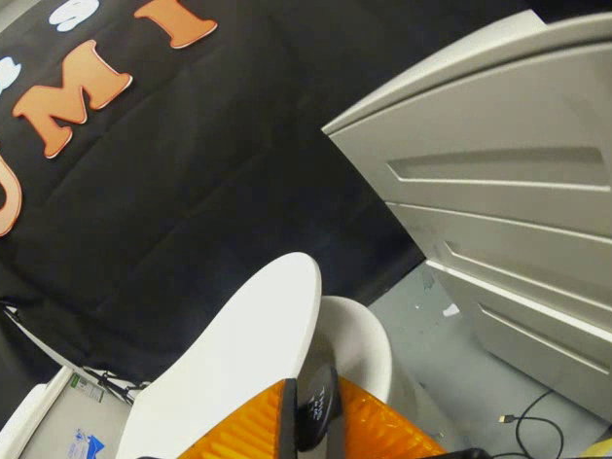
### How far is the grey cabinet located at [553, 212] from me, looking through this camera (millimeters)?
221 mm.

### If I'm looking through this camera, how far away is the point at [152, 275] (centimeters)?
101.5 cm.

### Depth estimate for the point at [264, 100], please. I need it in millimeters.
902 mm.

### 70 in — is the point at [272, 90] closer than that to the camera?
Yep.

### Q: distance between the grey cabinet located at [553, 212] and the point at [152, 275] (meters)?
1.115 m.

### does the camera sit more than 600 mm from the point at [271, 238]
Yep.

